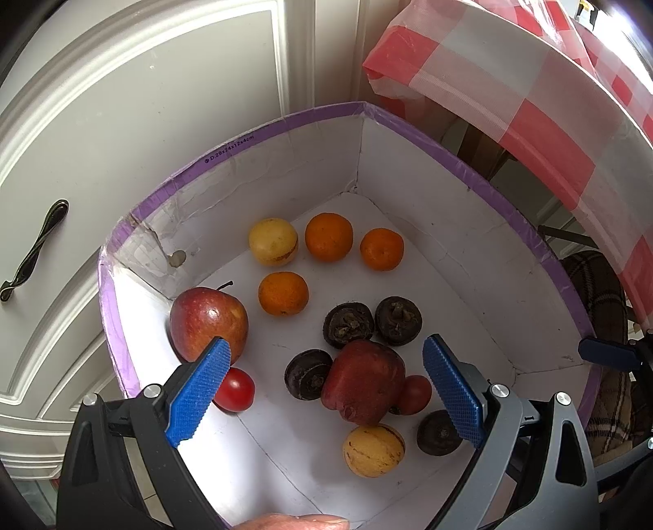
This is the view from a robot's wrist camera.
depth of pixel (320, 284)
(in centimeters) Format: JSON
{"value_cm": 26.3}
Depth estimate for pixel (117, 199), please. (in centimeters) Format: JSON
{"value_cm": 16.3}
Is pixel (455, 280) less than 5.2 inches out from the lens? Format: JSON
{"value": false}
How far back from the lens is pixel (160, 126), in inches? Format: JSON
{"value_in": 5.8}
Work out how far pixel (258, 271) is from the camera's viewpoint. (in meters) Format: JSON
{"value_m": 0.268}
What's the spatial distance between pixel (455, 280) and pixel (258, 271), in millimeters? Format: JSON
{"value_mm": 220}
